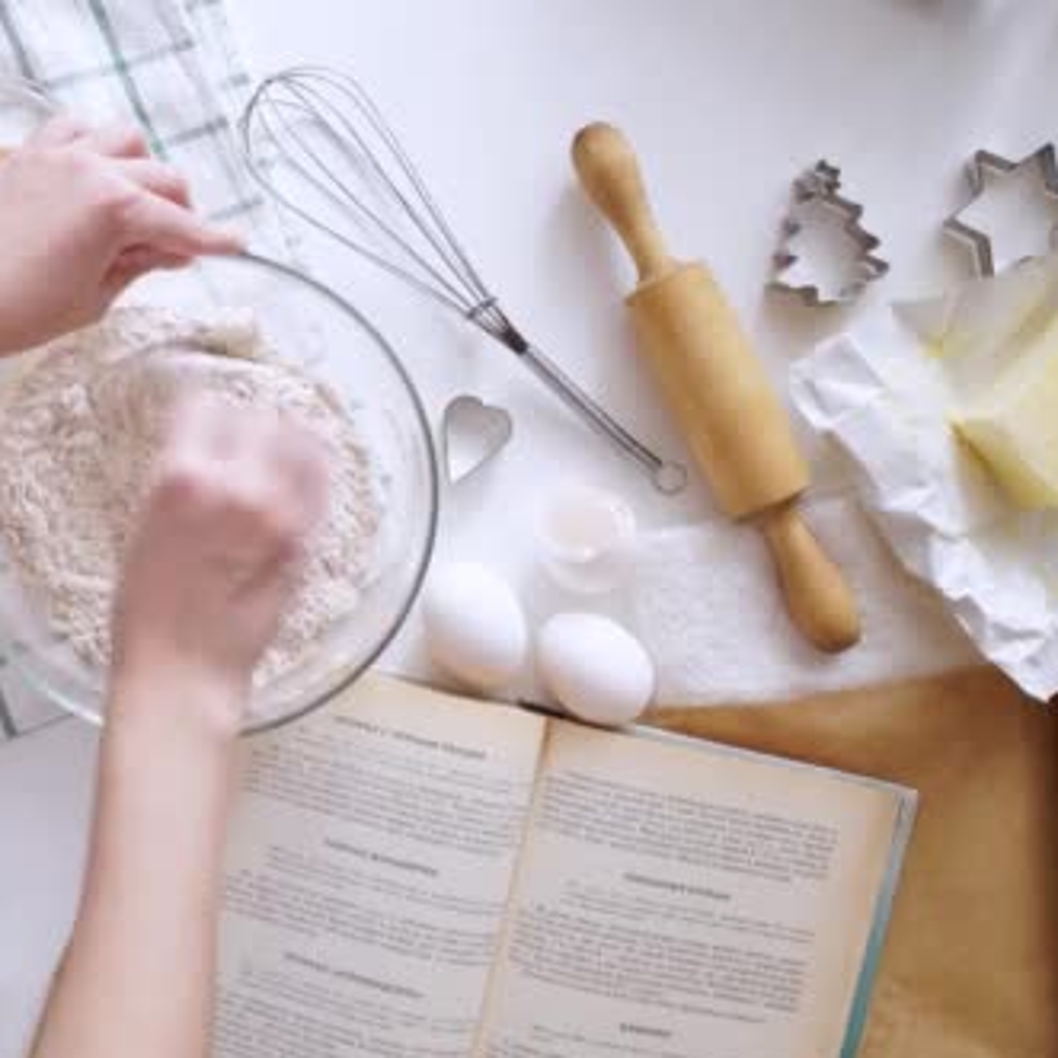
### Along whichever side is longest, how long is the wooden rolling pin in cm? Number only.
25.9

### What's the spatial distance between the wooden rolling pin seen at (720,397) and the glass mixing bowl seen at (295,340) in cm? Number only.
19.2

### Actual length of the metal whisk, please. Answer in cm. Number only.
27.3

